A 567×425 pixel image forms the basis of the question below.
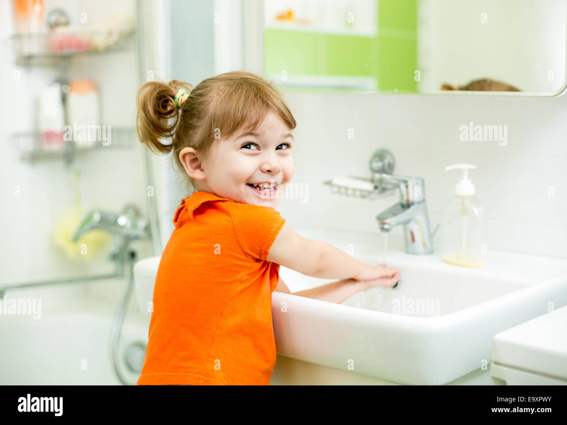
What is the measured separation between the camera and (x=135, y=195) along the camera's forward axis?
161 centimetres

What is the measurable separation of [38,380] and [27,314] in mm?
171

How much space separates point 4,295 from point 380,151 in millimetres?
981

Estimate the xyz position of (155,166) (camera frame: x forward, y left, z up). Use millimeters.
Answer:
(1300, 273, 99)

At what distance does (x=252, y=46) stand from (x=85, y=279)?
762 millimetres

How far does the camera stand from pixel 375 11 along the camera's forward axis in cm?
113

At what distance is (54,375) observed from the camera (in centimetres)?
155

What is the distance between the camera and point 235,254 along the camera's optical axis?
0.78 metres

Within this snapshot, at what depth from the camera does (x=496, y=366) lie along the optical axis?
2.16 feet

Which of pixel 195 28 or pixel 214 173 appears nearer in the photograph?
pixel 214 173

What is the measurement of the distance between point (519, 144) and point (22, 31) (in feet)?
3.96

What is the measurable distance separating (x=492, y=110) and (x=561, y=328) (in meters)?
0.47

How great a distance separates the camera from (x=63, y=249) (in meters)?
1.64

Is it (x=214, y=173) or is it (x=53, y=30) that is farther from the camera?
(x=53, y=30)

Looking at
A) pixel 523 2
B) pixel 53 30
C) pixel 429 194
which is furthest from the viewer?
pixel 53 30

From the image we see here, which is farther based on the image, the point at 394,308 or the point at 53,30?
the point at 53,30

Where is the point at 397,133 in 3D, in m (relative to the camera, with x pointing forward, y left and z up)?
(1.19, -0.22, 0.16)

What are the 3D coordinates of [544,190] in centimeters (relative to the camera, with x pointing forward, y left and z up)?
(101, -43, 4)

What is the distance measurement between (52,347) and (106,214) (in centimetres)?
37

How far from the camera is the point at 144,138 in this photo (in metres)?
0.93

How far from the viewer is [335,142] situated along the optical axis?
1.28m

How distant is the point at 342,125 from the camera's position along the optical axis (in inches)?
50.0
